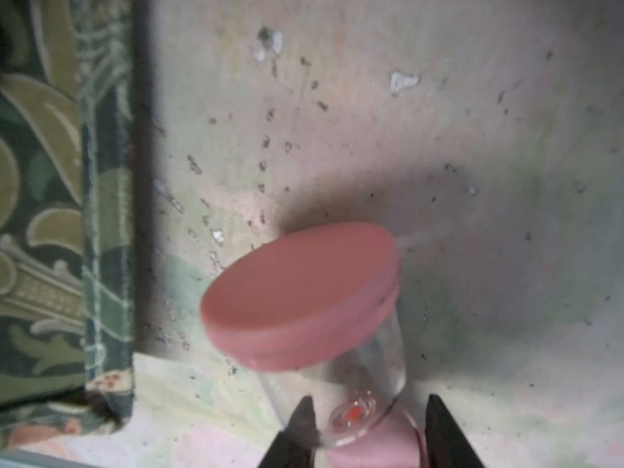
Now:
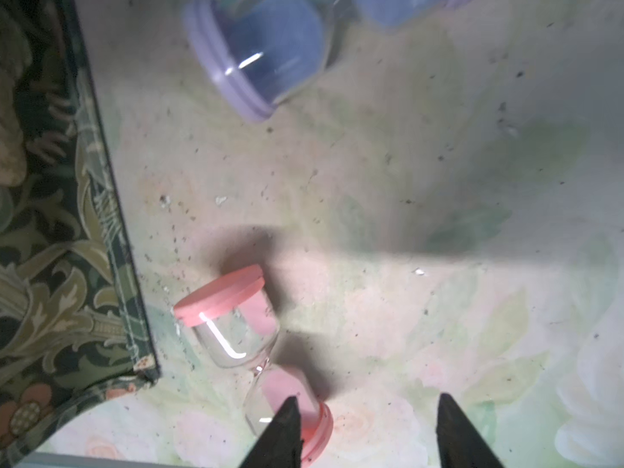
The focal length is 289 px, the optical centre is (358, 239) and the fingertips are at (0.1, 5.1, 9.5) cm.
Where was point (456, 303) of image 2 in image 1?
out of view
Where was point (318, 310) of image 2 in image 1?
[491, 339]
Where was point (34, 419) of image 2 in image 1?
out of view
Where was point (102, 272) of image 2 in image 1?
[63, 170]
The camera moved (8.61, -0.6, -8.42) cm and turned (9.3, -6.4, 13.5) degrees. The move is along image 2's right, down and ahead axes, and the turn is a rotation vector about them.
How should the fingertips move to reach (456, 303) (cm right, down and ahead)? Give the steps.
Same point in image 1: out of view, so can't triangulate
Estimated depth ≈ 16.3 cm
Right of the camera ≈ 5.5 cm
Down from the camera ≈ 3.4 cm
Offset = (right, down, depth) − fingertips = (5.5, 3.4, 16.3) − (0.1, 5.1, 9.5) = (5.4, -1.7, 6.8) cm
Between the fingers? no
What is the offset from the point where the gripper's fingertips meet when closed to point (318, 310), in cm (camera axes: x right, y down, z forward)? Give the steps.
Same point in image 1: (491, 339)
Lens distortion: small
With the camera's turn undone = (491, 339) rotated by (-9.3, 6.4, -13.5) degrees = (572, 360)
Parallax in x = 572 − 318 = 254 px
Pixels from centre = 572 − 358 = 214 px
Depth = (focal length × move right − pixels from centre × move ahead) ÷ parallax = (289 × 8.61 − 214 × (-8.42)) ÷ 254 = (2488.29 − (-1801.88)) ÷ 254 = 4290.17 ÷ 254 = 16.9 cm
Right of the camera ≈ -2.4 cm
Down from the camera ≈ 3.9 cm
Offset = (right, down, depth) − fingertips = (-2.4, 3.9, 16.9) − (0.1, 5.1, 9.5) = (-2.5, -1.2, 7.4) cm
Between the fingers? no
